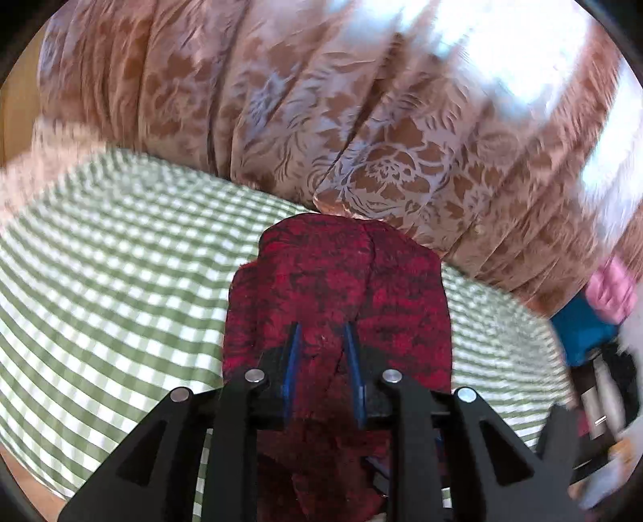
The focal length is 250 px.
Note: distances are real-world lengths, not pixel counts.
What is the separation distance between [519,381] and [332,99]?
0.678 m

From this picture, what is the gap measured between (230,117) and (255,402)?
1.431 ft

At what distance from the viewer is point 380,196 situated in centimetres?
49.9

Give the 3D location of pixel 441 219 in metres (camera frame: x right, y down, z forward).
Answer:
(0.282, -0.118, 0.525)

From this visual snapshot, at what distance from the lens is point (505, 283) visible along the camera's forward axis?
638 mm

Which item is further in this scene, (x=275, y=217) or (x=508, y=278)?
(x=508, y=278)

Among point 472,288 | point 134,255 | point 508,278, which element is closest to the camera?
point 134,255

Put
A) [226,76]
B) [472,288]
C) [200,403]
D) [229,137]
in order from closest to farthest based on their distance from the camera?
[200,403] < [226,76] < [229,137] < [472,288]

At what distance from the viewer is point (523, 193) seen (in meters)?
0.361

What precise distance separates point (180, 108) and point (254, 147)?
0.557 feet

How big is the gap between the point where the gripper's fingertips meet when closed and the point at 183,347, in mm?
164

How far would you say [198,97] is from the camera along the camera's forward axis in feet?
1.034

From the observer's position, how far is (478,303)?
0.511 m

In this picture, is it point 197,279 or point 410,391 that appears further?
point 197,279

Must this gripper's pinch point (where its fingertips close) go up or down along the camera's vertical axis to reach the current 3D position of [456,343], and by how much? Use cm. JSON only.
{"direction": "down", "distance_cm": 10.3}

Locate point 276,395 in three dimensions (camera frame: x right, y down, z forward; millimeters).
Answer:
(-14, 39, 68)

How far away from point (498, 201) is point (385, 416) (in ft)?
1.855

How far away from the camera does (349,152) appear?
0.402 m

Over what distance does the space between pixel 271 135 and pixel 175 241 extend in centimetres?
24.4

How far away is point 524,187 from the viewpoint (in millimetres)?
356

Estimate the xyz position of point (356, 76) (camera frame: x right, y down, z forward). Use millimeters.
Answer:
(53, -290, 286)

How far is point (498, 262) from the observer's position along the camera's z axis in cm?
52.6

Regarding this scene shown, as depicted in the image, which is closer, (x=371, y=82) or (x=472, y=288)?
(x=371, y=82)

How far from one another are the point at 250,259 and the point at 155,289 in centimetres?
13.3

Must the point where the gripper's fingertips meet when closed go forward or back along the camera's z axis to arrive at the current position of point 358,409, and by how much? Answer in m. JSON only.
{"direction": "back", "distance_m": 0.065}

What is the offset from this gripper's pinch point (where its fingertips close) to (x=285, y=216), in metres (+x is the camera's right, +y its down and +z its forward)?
(-0.063, -0.128, 0.296)

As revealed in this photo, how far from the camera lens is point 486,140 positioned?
1.173ft
